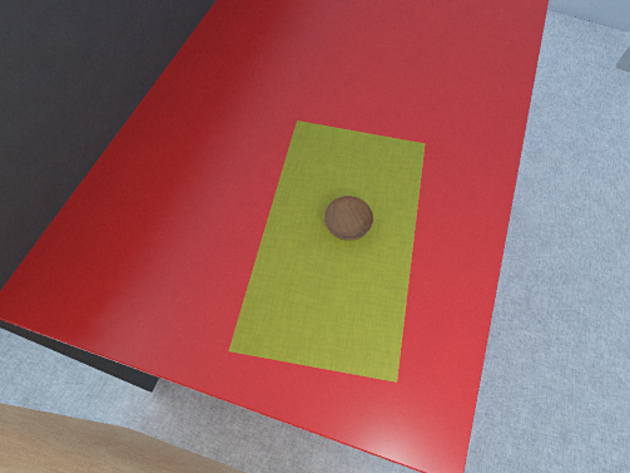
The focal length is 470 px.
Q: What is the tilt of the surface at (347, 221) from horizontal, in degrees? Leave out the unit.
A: 0
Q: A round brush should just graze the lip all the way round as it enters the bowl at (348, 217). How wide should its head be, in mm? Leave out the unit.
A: 95
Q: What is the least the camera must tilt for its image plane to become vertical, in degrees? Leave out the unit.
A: 65
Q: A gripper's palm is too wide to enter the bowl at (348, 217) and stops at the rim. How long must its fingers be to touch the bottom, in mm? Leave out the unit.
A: 22
